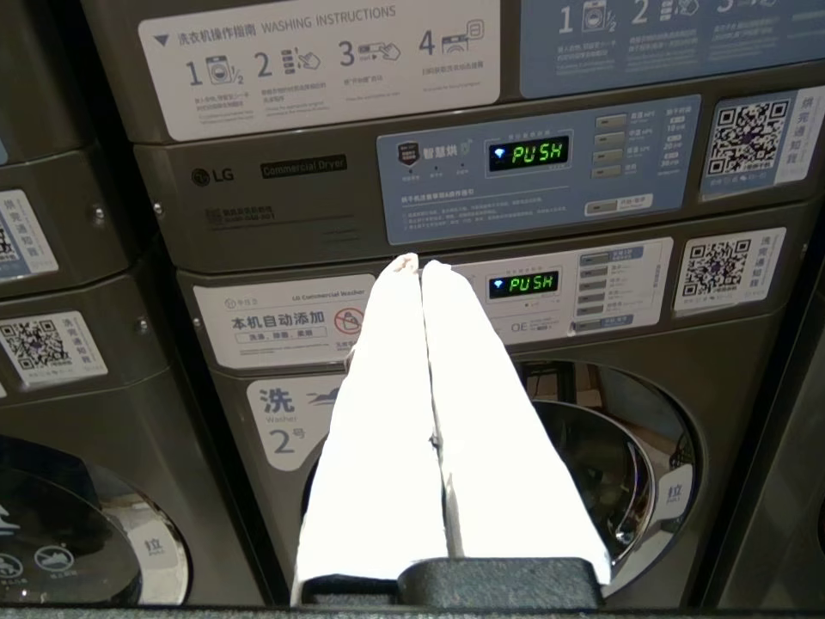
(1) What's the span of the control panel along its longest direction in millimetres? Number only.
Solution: 277
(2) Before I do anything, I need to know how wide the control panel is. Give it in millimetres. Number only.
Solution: 103
